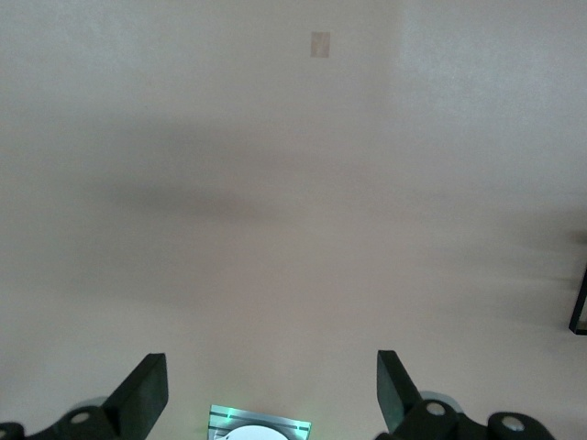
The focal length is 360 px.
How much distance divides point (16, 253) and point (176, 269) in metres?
0.275

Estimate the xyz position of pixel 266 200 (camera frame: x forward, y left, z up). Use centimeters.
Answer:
(52.9, 4.5, 3.5)

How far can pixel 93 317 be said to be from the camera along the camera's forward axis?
2.054 ft

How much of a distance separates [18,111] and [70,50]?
123mm

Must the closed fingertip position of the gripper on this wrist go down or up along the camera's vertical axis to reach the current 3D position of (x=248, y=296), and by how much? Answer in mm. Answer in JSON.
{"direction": "down", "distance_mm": 58}

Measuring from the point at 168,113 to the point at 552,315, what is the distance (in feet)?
2.185

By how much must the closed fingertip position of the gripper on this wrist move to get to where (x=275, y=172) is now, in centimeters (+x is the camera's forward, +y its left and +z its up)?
(34.9, 2.0, 13.6)

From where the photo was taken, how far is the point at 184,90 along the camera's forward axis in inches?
19.00

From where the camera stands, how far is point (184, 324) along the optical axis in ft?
2.027

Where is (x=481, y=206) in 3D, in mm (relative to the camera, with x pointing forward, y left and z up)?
(511, -267, 25)

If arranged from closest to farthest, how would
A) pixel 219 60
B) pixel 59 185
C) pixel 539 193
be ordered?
pixel 219 60, pixel 539 193, pixel 59 185

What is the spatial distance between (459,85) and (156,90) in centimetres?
40.4

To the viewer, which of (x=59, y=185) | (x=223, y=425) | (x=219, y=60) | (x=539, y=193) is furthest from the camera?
(x=223, y=425)

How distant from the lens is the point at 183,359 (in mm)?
646

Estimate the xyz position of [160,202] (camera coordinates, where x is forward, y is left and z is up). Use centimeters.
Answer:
(54.2, 20.8, 3.4)

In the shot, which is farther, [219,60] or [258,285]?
[258,285]

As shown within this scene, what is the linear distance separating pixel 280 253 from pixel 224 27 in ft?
1.063

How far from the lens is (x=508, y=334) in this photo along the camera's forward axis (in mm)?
581

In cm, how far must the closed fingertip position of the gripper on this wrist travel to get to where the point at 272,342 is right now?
47.8

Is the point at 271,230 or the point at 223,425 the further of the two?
the point at 223,425

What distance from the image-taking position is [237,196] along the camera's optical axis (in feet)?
1.740

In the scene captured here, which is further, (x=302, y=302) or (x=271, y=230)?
(x=302, y=302)

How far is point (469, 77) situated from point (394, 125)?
108 mm

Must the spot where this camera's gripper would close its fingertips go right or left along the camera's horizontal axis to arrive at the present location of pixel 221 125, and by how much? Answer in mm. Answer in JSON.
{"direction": "left", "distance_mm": 94}

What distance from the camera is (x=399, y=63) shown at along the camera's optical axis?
0.454 meters

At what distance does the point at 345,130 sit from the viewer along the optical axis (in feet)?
1.598

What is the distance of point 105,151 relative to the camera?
520 millimetres
